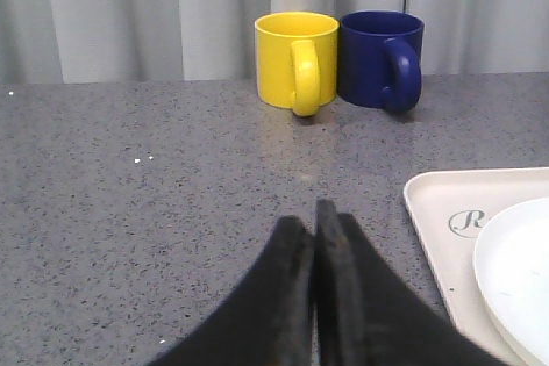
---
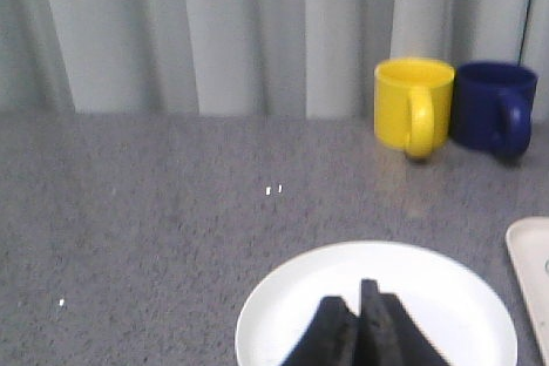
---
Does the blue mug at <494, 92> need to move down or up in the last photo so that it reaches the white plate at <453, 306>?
down

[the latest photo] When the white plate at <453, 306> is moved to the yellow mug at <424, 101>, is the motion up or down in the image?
up

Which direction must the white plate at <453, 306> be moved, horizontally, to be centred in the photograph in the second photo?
left

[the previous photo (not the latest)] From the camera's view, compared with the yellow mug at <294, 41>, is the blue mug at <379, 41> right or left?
right

